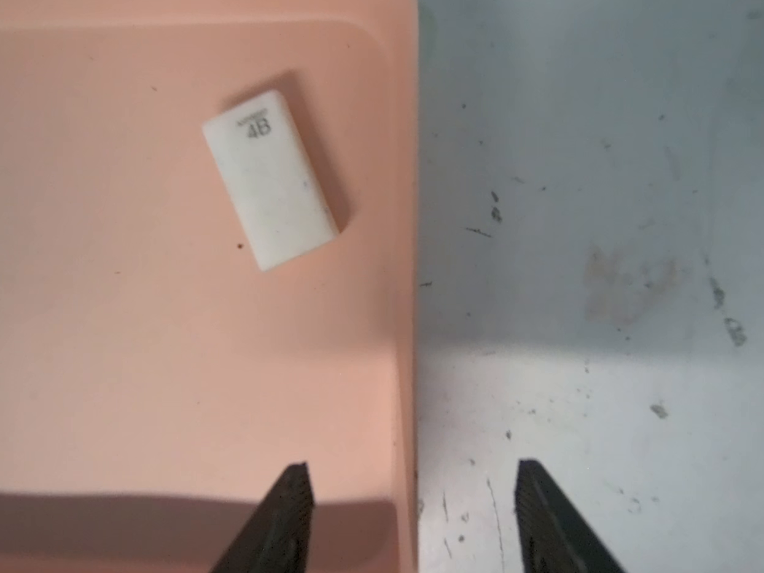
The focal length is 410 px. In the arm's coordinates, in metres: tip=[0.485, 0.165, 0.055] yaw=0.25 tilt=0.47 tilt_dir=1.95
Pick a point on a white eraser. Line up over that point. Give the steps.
White eraser: pixel (273, 178)
Where the gripper would land: (411, 409)
Offset right in the picture ≈ -0.043 m
Offset up in the picture ≈ 0.068 m
Picture right, in the arm's axes = (cos(yaw), sin(yaw)) = (cos(0.25), sin(0.25)) = (0.969, 0.247)
Picture up, in the arm's axes = (-sin(yaw), cos(yaw)) = (-0.247, 0.969)
Move = offset right × picture right + offset up × picture up = -0.043 × (0.969, 0.247) + 0.068 × (-0.247, 0.969) = (-0.058, 0.055) m
New position = tip + move = (0.485, 0.165) + (-0.058, 0.055) = (0.427, 0.220) m
Length of the move = √((-0.058)² + 0.055²) = 0.080 m
Lined up before the move (within 0.02 m)? 0.080 ≥ 0.02, so no
